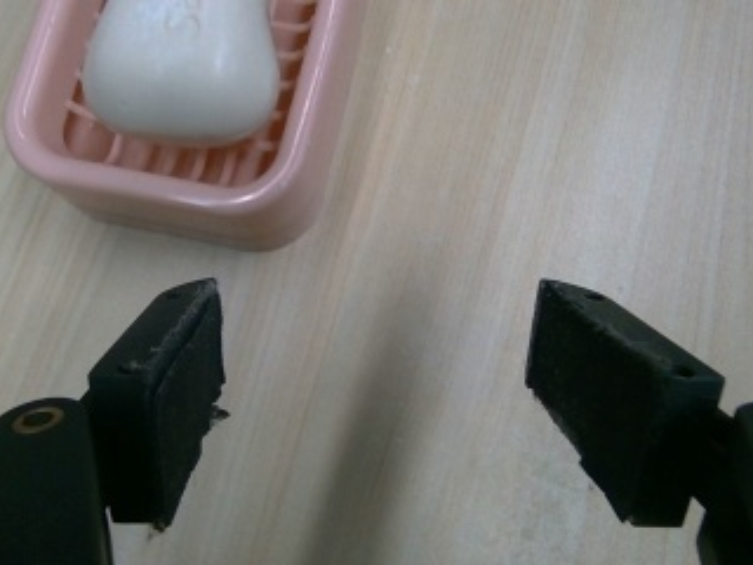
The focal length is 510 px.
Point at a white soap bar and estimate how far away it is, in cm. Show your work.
Location: (180, 69)
Edges: (83, 72), (278, 72)
Apparent size = 278 − 83 = 195 px
Physical size ≈ 4.8 cm
Depth = focal length × physical size / apparent size = 510 × 4.8 / 195 = 12.6 cm
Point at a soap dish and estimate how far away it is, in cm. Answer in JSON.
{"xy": [234, 194], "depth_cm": 12.9}
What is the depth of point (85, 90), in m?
0.128
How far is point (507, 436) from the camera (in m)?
0.146
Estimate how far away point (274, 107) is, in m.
0.131
